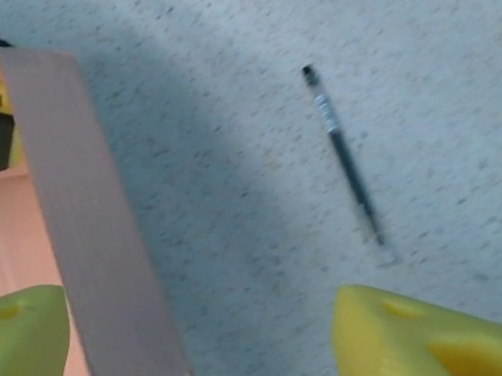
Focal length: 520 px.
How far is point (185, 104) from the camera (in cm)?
35.6
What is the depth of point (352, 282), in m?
0.300
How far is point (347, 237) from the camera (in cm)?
31.3
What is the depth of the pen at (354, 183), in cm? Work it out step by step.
True size ≈ 13.3 cm
Edges: (306, 66), (382, 249)
Size in pixels = √((382 - 306)² + (249 - 66)²) = 198 px
Distance from the camera = focal length · true size / size in pixels = 520 · 13.3 / 198 = 34.9 cm
